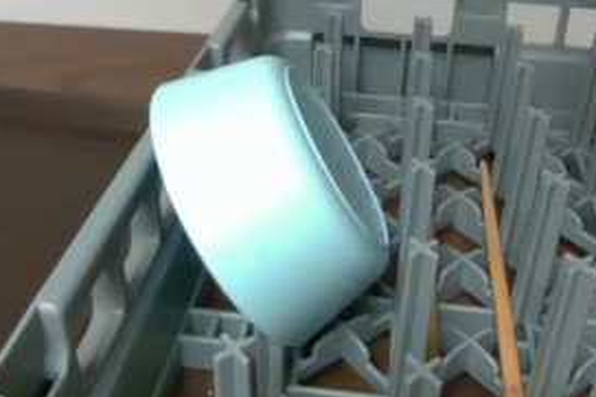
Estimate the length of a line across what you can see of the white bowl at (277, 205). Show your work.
Actual span ≈ 10.2 cm
Edges: (210, 71), (332, 317)
Apparent span = √((332 - 210)² + (317 - 71)²) = 275 px
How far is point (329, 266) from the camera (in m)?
0.248
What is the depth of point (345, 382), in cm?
29.4
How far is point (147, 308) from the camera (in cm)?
26.4
